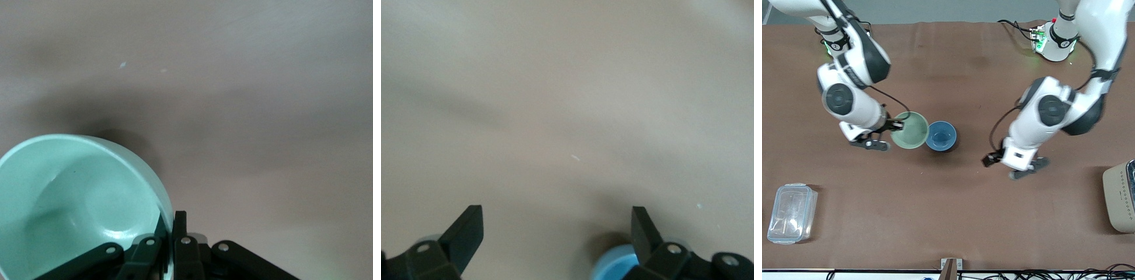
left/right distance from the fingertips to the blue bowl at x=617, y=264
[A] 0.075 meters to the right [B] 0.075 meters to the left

[A]

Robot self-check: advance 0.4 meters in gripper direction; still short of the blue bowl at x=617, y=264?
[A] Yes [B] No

[B]

